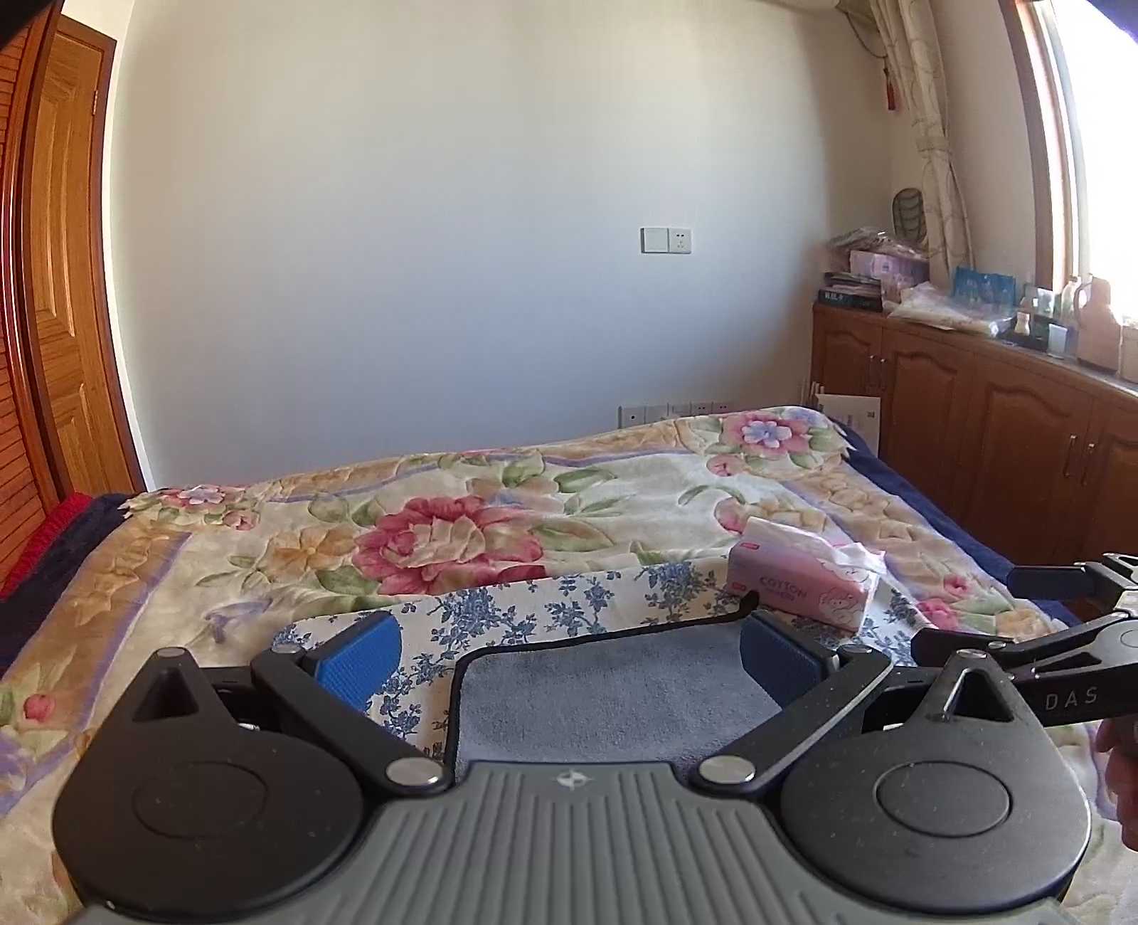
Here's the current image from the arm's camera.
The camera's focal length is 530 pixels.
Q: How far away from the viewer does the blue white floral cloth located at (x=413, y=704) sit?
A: ~16.7 in.
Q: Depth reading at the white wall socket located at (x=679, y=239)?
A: ~63.0 in.
